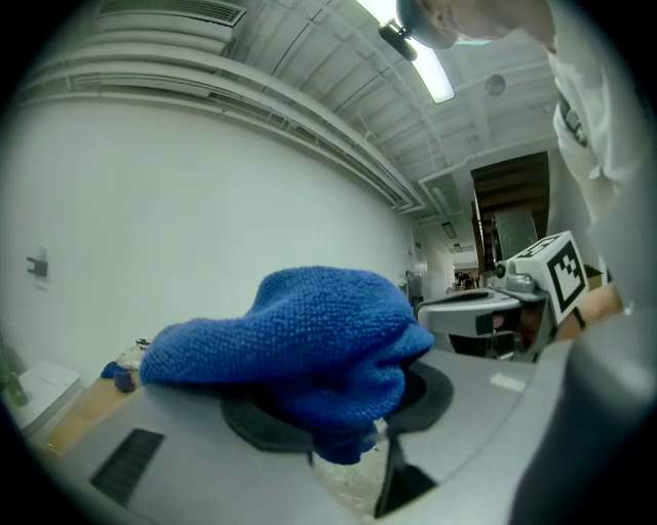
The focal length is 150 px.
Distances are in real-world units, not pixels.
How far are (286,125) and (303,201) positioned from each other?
84.4cm

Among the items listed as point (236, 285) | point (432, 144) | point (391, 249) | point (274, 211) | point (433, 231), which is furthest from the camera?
point (433, 231)

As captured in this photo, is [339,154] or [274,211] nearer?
[274,211]

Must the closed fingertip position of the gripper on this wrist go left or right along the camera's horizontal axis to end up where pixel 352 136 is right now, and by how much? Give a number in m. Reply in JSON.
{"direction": "right", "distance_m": 0.205}

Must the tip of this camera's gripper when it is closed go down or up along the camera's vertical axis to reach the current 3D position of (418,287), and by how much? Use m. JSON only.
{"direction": "down", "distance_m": 0.418}

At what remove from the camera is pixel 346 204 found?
1848 mm

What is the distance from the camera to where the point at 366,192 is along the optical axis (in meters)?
2.199

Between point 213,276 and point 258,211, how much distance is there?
595 mm

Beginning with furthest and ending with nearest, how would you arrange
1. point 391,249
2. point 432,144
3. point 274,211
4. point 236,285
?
point 391,249
point 432,144
point 274,211
point 236,285

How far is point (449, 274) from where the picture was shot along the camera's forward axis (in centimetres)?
524.7

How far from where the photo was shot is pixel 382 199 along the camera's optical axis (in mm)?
2492

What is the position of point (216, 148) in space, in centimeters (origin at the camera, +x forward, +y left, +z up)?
(90.9, 92.7, 92.4)

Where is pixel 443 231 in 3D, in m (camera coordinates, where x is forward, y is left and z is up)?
(4.051, -3.435, 0.940)

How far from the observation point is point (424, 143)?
5.064 feet

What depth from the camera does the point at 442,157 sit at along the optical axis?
167.0 cm

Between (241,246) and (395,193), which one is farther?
(395,193)

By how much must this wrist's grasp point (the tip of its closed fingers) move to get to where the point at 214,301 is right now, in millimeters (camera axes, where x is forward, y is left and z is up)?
(760, 784, -213)

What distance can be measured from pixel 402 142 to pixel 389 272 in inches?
74.16

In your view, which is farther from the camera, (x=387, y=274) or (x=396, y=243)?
(x=396, y=243)

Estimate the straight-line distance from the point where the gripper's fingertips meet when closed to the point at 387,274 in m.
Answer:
2.368

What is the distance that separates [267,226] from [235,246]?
30.4cm

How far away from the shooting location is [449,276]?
526.1 cm

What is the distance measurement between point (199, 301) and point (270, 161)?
1296 mm

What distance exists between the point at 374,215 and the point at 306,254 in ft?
4.508

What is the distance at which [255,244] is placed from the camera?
3.620 ft

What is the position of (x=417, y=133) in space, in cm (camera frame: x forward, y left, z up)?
(143.6, -106.7, 159.1)

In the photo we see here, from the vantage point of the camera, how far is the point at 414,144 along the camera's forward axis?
1599mm
